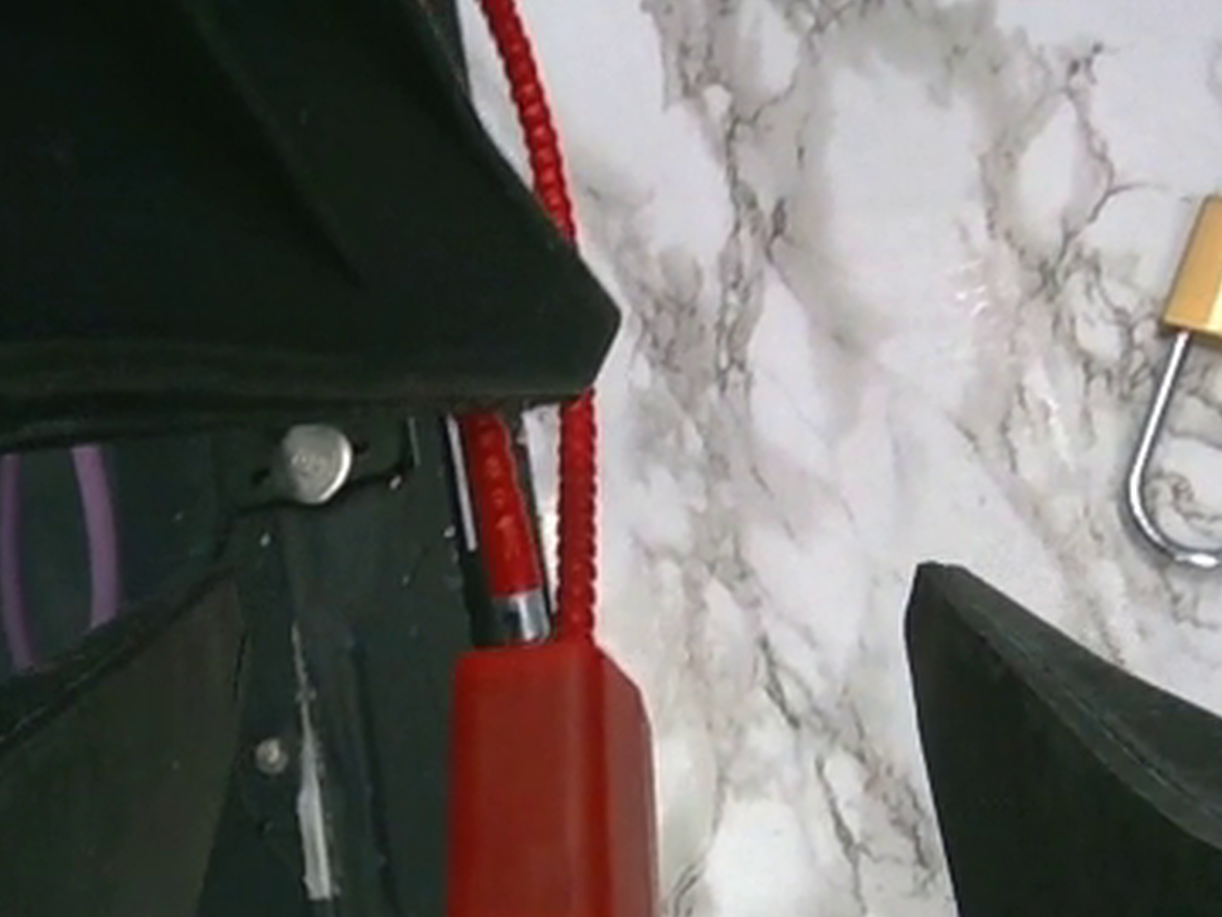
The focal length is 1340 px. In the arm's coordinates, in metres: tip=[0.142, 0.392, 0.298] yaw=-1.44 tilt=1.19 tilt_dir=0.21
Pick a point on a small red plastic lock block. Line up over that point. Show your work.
Small red plastic lock block: at (554, 762)
Going straight down, the gripper lands at: (572, 597)
Error right in the picture ≈ 0.001 m
Error up in the picture ≈ -0.019 m
Picture right, in the arm's axes = (cos(yaw), sin(yaw)) = (cos(-1.44), sin(-1.44)) = (0.130, -0.991)
Picture up, in the arm's axes = (-sin(yaw), cos(yaw)) = (0.991, 0.130)
Move = error right × picture right + error up × picture up = 0.001 × (0.130, -0.991) + (-0.019) × (0.991, 0.130) = (-0.019, -0.003) m
Goal = tip + move = (0.142, 0.392) + (-0.019, -0.003) = (0.123, 0.389) m
Length of the move = √((-0.019)² + (-0.003)²) = 0.019 m
Lined up already (within 0.02 m)? 0.019 < 0.02, so yes
